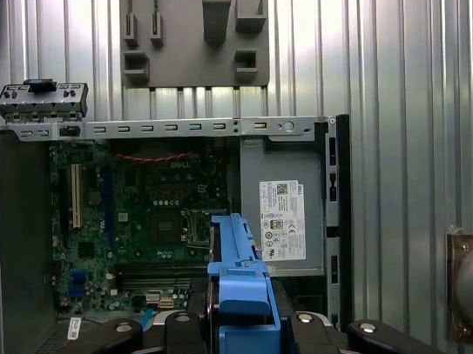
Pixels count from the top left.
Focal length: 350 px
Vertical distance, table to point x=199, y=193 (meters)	0.021
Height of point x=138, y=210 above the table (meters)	0.020
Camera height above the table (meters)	0.492
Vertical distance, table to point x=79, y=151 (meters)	0.020
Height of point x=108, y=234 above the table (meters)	0.021
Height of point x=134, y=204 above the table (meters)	0.020
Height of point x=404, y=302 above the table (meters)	0.000
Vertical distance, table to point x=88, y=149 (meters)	0.019
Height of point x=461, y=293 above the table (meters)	0.020
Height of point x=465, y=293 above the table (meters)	0.025
